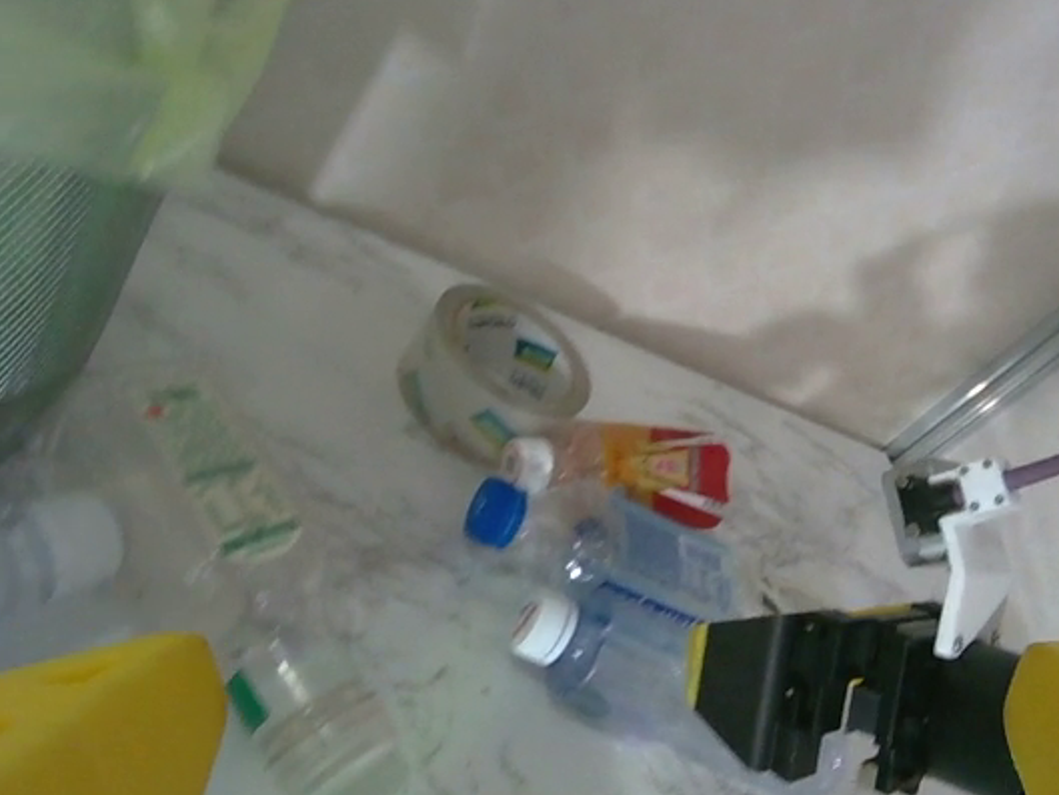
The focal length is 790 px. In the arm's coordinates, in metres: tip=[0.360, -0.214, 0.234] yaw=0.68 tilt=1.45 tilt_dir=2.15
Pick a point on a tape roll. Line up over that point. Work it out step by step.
Tape roll: pixel (485, 393)
Where the gripper would land: below the image
Offset right in the image ≈ 0.036 m
Offset up in the image ≈ 0.275 m
Image right, in the arm's axes = (cos(yaw), sin(yaw)) = (cos(0.68), sin(0.68)) = (0.778, 0.629)
Image up, in the arm's axes = (-sin(yaw), cos(yaw)) = (-0.629, 0.778)
Move = offset right × image right + offset up × image up = 0.036 × (0.778, 0.629) + 0.275 × (-0.629, 0.778) = (-0.145, 0.237) m
New position = tip + move = (0.360, -0.214) + (-0.145, 0.237) = (0.215, 0.023) m
Distance to move = √((-0.145)² + 0.237²) = 0.278 m
Lined up before moving (within 0.02 m)? 0.278 ≥ 0.02, so no
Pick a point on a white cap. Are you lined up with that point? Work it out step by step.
White cap: pixel (549, 619)
Where the gripper would land: below the image
Offset right in the image ≈ 0.088 m
Offset up in the image ≈ 0.159 m
Image right, in the arm's axes = (cos(yaw), sin(yaw)) = (cos(0.68), sin(0.68)) = (0.778, 0.629)
Image up, in the arm's axes = (-sin(yaw), cos(yaw)) = (-0.629, 0.778)
Move = offset right × image right + offset up × image up = 0.088 × (0.778, 0.629) + 0.159 × (-0.629, 0.778) = (-0.032, 0.179) m
New position = tip + move = (0.360, -0.214) + (-0.032, 0.179) = (0.328, -0.035) m
Distance to move = √((-0.032)² + 0.179²) = 0.182 m
Lined up (within 0.02 m)? 0.182 ≥ 0.02, so no
